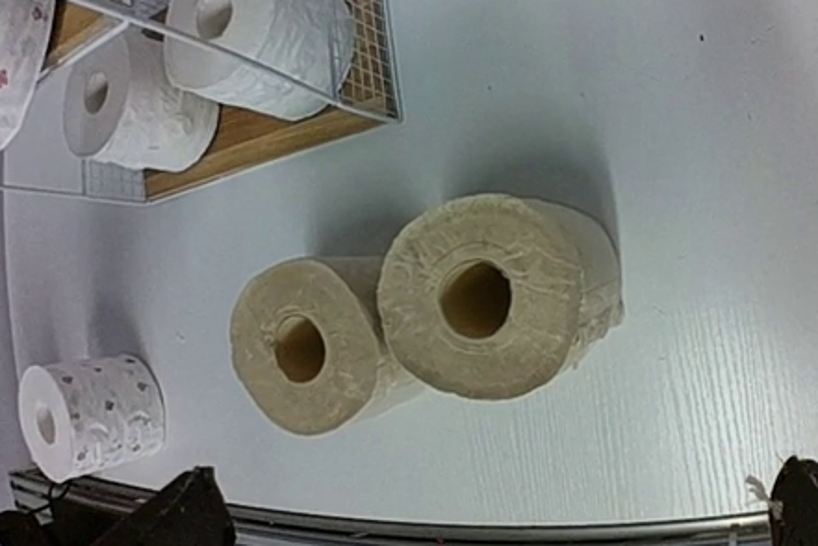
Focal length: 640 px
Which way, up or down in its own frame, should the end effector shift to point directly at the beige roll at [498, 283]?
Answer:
down
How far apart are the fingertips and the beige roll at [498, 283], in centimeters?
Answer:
25.2 cm
